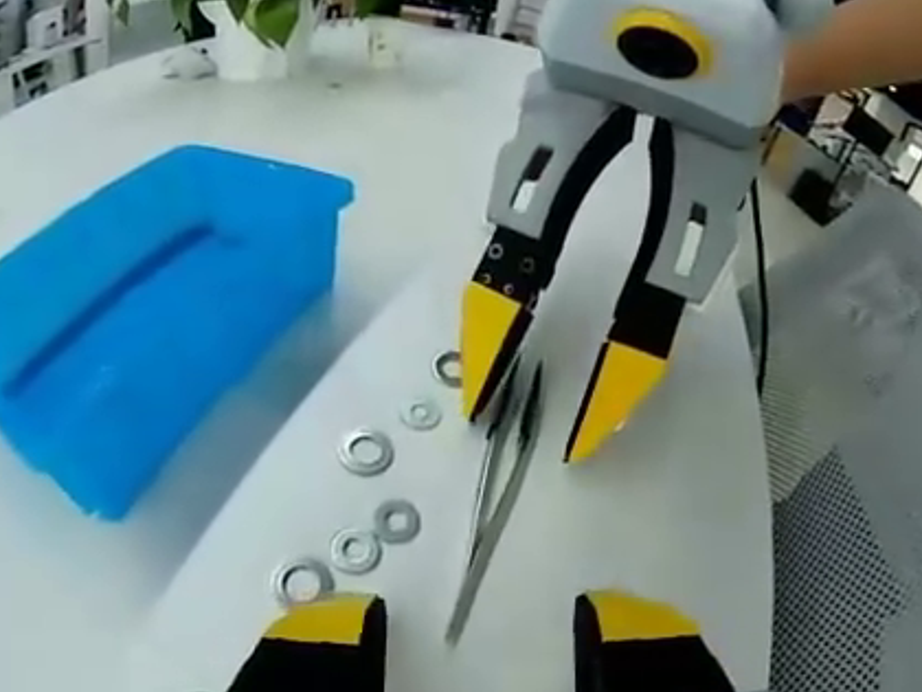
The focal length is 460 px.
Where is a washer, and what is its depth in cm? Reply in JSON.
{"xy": [367, 451], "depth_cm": 16.4}
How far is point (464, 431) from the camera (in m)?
0.179
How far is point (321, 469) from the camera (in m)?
0.155
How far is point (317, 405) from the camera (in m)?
0.173
